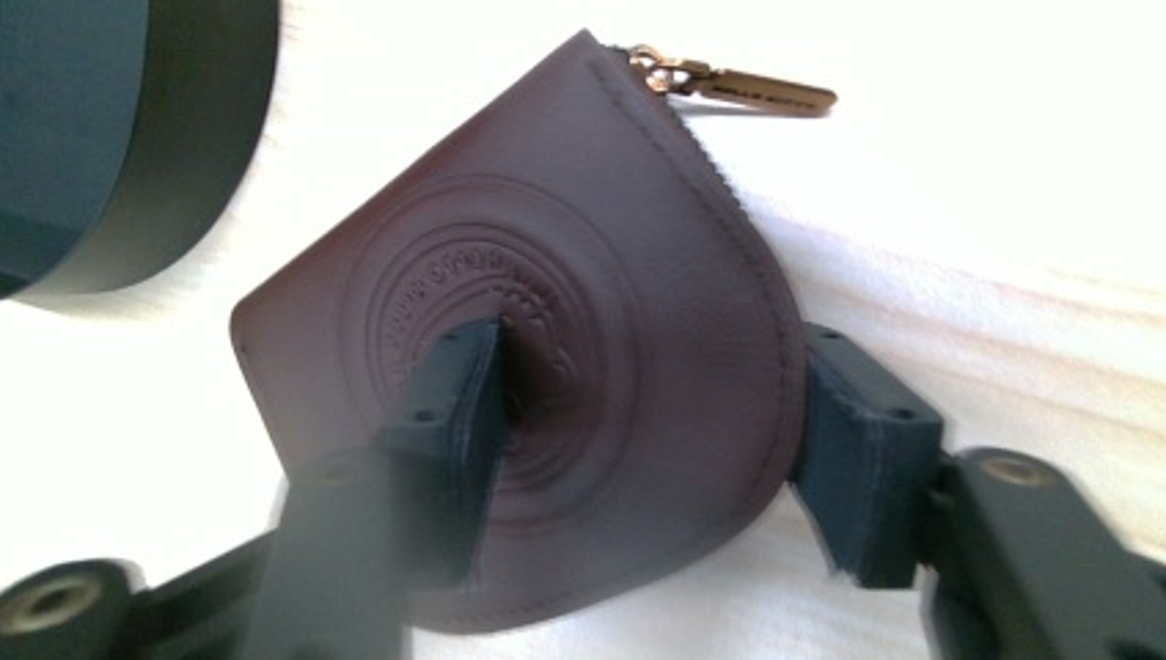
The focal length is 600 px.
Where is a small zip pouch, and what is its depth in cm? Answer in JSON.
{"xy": [559, 226], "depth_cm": 9.9}
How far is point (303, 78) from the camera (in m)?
0.14
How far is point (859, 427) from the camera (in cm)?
6.9
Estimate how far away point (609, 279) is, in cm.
9.8
